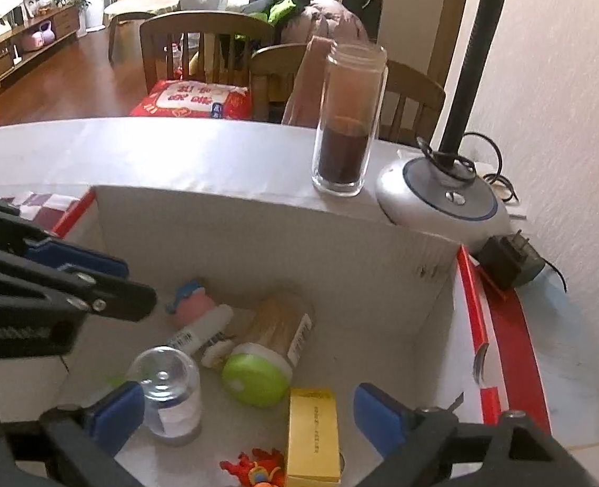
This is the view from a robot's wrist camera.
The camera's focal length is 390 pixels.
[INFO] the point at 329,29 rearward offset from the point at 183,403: 1.373m
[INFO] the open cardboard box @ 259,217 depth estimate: 0.274m
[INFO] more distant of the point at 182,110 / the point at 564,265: the point at 182,110
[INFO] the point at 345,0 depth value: 1.639m
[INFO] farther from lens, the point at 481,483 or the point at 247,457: the point at 247,457
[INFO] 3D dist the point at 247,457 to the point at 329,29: 1.748m
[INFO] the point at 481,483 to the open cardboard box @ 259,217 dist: 0.236m
